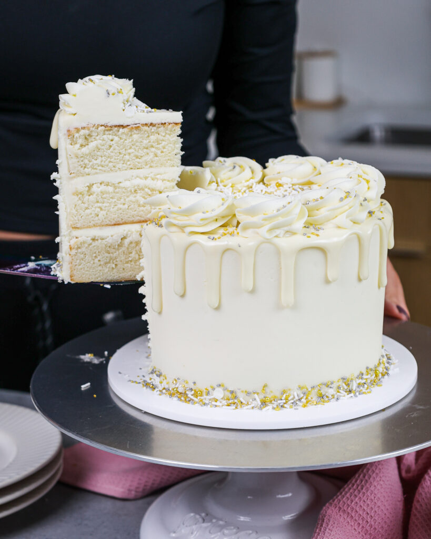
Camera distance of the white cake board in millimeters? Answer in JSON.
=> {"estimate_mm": 702}
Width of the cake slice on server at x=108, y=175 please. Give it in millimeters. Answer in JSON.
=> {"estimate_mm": 87}
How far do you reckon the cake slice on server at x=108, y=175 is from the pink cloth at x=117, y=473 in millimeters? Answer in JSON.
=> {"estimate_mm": 213}
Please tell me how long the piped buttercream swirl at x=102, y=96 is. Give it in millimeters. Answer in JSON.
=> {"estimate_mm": 65}
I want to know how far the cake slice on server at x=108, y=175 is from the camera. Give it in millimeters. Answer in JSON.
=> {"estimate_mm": 783}
